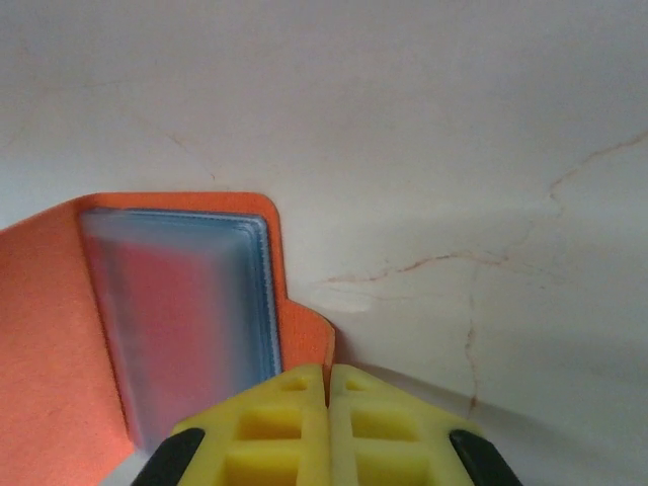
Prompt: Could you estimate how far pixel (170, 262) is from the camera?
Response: ~11.5 cm

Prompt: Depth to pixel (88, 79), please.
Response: ~13.3 cm

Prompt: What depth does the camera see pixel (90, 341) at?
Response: ~14.4 cm

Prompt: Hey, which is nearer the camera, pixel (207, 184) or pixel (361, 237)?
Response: Pixel (361, 237)

